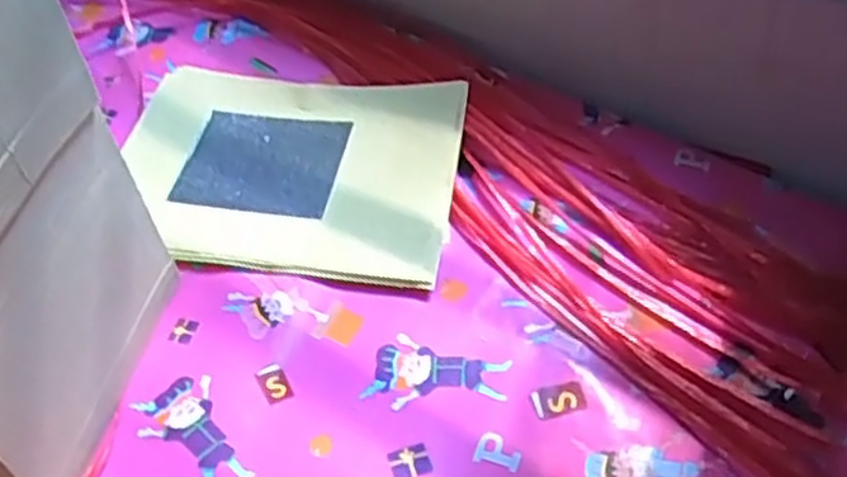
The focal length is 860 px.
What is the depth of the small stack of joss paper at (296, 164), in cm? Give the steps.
Edges: (121, 151), (453, 186)
Actual span ≈ 22.3 cm
Span in the image = sqrt((453 - 121)^2 + (186 - 151)^2) = 334 px
Depth = focal length * actual span / span in the image = 860 * 22.3 / 334 = 57.4 cm
